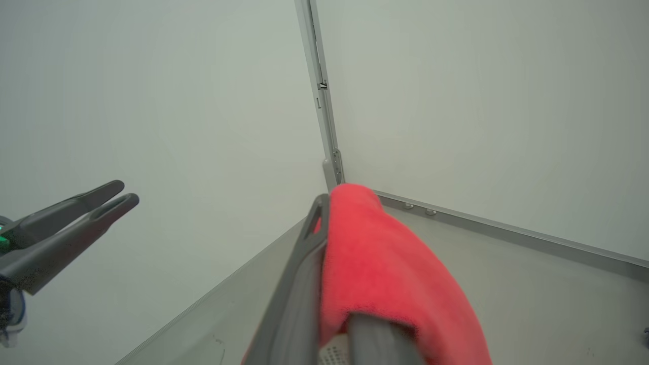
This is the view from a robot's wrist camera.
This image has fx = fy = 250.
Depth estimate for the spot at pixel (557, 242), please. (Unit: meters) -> approximately 0.645 meters
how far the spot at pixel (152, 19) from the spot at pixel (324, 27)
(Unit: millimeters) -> approximately 509 millimeters
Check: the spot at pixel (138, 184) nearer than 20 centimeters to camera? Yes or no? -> no
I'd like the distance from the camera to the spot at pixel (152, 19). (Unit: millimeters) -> approximately 474 millimeters
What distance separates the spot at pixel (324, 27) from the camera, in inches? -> approximately 31.7 inches
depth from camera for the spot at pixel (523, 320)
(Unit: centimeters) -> approximately 55.6 centimeters
